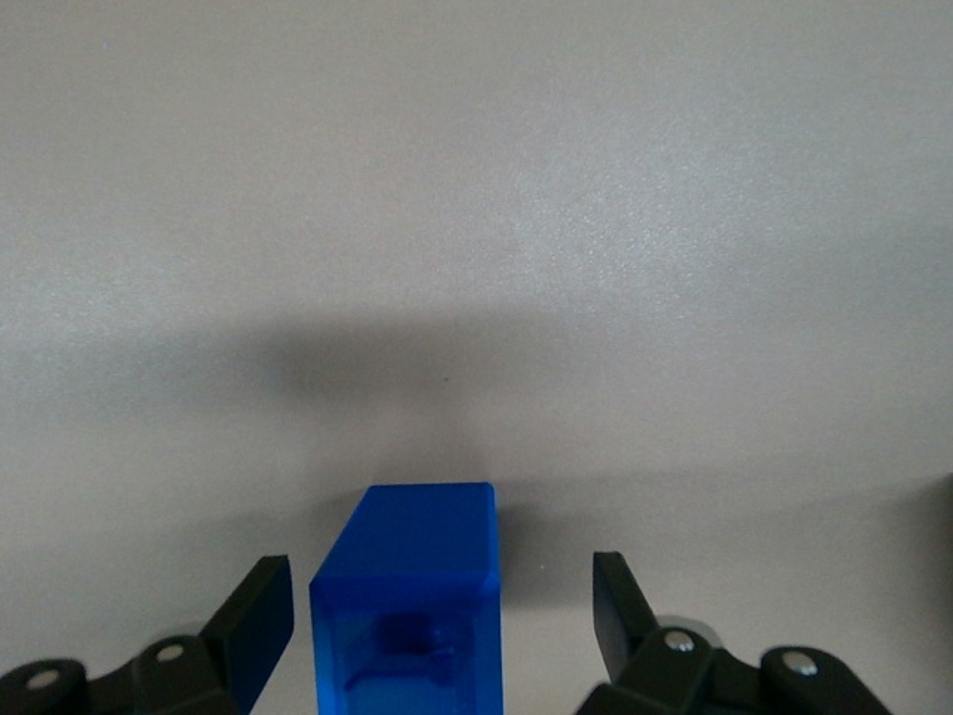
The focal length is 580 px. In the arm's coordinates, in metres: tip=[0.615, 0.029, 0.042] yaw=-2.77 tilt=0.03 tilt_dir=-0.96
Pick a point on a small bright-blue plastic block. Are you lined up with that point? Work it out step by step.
Small bright-blue plastic block: at (405, 589)
Going straight down, the gripper lands at: (447, 555)
Offset right in the picture ~ -0.009 m
Offset up in the picture ~ 0.000 m
Picture right, in the arm's axes = (cos(yaw), sin(yaw)) = (cos(-2.77), sin(-2.77)) = (-0.932, -0.363)
Picture up, in the arm's axes = (-sin(yaw), cos(yaw)) = (0.363, -0.932)
Move = offset right * picture right + offset up * picture up = -0.009 * (-0.932, -0.363) + 0.000 * (0.363, -0.932) = (0.008, 0.003) m
Target = tip + move = (0.615, 0.029) + (0.008, 0.003) = (0.623, 0.032) m
Distance to move = sqrt(0.008**2 + 0.003**2) = 0.009 m
Lined up (within 0.02 m)? 0.009 < 0.02, so yes
